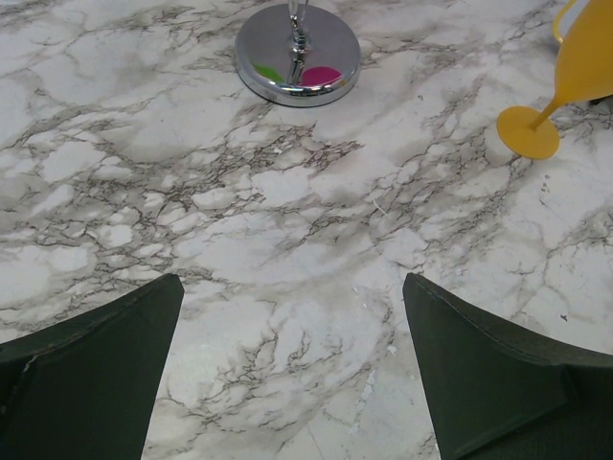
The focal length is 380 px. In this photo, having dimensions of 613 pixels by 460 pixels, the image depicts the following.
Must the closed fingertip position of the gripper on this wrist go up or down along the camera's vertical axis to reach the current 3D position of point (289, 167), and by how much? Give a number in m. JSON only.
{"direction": "up", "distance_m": 0.088}

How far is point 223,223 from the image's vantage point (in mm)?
354

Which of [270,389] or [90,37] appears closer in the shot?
[270,389]

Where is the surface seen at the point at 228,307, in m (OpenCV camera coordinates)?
(-0.070, 0.063, 0.324)

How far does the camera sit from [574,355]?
2.76 inches

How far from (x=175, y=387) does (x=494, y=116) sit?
1.446ft

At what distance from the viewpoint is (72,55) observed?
0.415 meters

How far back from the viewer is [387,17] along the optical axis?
48.9cm

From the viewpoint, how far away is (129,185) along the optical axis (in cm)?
36.0

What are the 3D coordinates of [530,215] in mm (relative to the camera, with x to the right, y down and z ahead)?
(232, -21, 391)

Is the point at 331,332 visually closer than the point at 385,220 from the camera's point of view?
Yes

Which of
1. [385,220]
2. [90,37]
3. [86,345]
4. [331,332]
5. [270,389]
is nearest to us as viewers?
[86,345]

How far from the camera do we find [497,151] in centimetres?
42.0

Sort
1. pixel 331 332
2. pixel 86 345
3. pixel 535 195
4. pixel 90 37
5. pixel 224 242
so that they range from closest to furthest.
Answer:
pixel 86 345, pixel 331 332, pixel 224 242, pixel 535 195, pixel 90 37

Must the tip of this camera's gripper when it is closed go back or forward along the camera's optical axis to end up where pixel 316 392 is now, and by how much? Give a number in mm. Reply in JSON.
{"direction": "forward", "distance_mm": 156}

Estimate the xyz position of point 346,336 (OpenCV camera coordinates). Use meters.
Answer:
(0.032, 0.088, 0.324)

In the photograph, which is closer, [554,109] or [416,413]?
[416,413]

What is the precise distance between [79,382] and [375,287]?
0.285 meters

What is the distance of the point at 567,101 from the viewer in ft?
1.209

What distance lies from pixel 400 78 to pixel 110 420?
0.454m

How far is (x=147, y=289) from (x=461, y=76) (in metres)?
0.466

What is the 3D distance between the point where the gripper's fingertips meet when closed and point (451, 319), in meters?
0.066

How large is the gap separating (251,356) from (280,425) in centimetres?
5.8

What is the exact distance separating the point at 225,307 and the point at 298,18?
0.291 metres

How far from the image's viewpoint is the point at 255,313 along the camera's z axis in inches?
12.77

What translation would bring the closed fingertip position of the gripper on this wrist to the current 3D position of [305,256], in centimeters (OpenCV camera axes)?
(0.2, 0.1, 20.0)

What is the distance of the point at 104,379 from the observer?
3.65 inches
